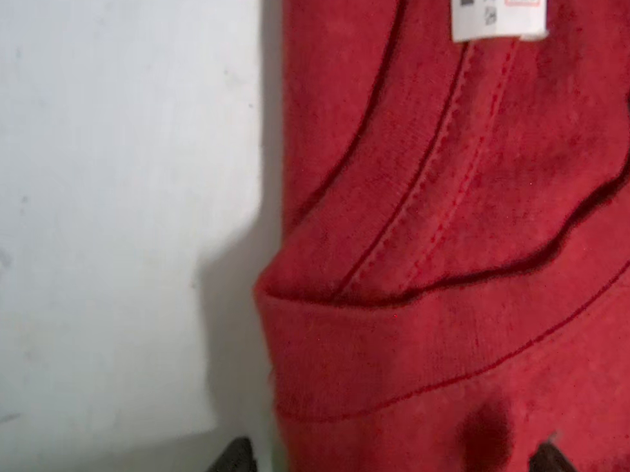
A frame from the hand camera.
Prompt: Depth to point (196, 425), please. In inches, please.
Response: 3.8 in

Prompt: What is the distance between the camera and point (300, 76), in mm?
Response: 84 mm

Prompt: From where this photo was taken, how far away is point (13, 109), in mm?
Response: 85 mm

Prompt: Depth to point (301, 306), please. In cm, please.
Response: 8.7 cm

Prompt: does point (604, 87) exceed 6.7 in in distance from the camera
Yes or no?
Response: No

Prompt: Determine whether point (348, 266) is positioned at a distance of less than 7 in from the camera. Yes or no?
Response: Yes

